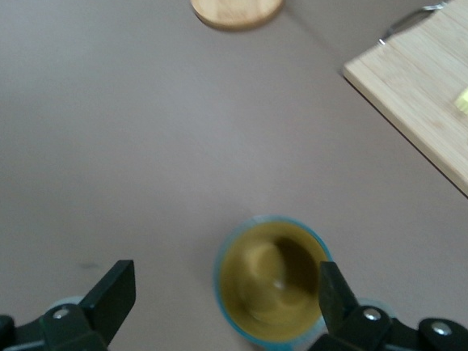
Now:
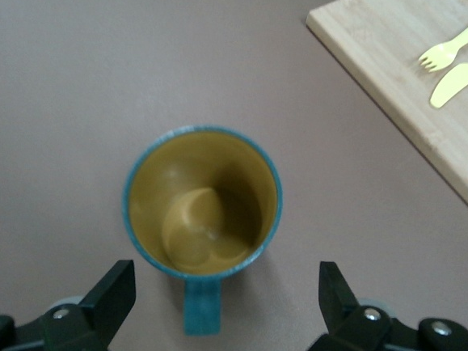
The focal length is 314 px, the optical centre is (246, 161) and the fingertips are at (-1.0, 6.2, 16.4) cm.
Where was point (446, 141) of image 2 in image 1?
out of view
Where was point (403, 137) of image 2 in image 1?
[447, 181]
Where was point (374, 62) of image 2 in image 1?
[412, 110]
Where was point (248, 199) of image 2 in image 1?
[306, 254]
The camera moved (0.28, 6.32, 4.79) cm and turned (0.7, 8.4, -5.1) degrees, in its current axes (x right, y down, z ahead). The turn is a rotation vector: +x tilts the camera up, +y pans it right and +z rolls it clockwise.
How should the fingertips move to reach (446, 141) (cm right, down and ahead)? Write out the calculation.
Match in image 1: out of view, so can't triangulate
Depth by eye ~ 28.9 cm
Right of the camera ~ 18.6 cm
Down from the camera ~ -1.8 cm
From the fingertips = (right, down, depth) - fingertips = (18.6, -1.8, 28.9) - (-1.0, 6.2, 16.4) = (19.6, -8.0, 12.5) cm
Would the fingertips close on that exact spot? no
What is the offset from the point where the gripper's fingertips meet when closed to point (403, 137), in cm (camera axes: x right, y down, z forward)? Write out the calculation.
Match in image 1: (447, 181)
Lens distortion: small
Corrected for the turn = (447, 181) rotated by (-0.7, -8.4, 5.1) degrees = (385, 198)
Disparity in y = 198 - 137 = 61 px
Pixels from centre = 198 - 161 = 37 px
Depth = (focal length * move down - pixels from centre * move ahead) / disparity = (314 * 6.32 - 37 * 4.79) / 61 = (1984.48 - 177.23) / 61 = 1807.25 / 61 = 29.6 cm
Right of the camera ~ 15.0 cm
Down from the camera ~ -2.2 cm
From the fingertips = (right, down, depth) - fingertips = (15.0, -2.2, 29.6) - (-1.0, 6.2, 16.4) = (16.0, -8.4, 13.2) cm
Would the fingertips close on that exact spot? no
